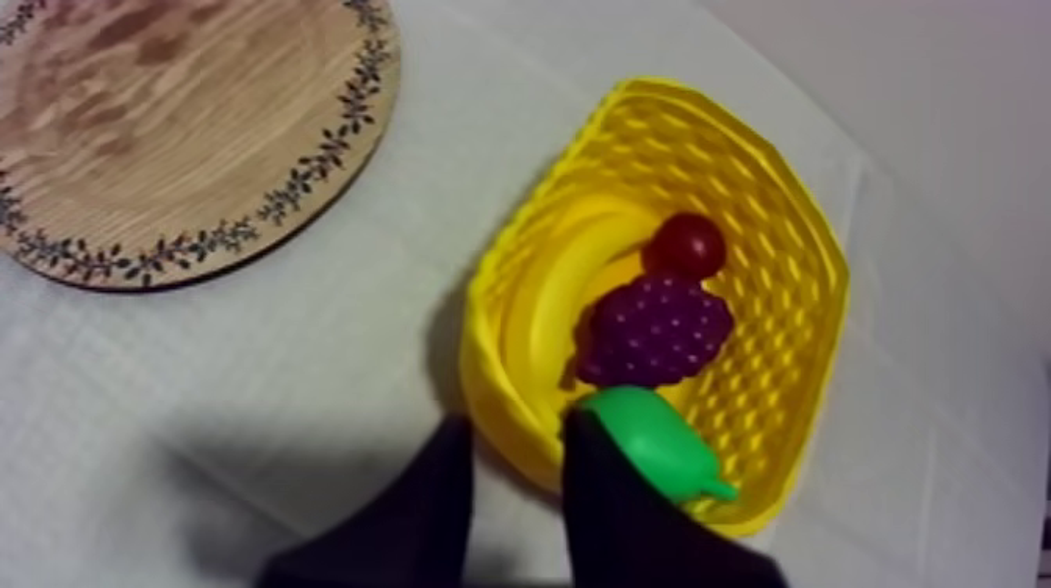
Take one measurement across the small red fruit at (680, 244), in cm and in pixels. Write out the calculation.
True size ≈ 4.9 cm
Endpoints: (651, 238), (726, 255)
Size in the image = sqrt((726 - 651)^2 + (255 - 238)^2) = 77 px
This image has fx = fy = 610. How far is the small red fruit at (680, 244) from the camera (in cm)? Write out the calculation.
Depth = focal length * true size / size in the image = 610 * 4.9 / 77 = 38.8 cm
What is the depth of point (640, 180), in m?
0.38
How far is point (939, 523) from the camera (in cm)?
43.9
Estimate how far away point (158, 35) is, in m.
0.32
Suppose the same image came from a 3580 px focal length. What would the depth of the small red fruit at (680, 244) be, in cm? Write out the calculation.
Depth = focal length * true size / size in the image = 3580 * 4.9 / 77 = 227.8 cm
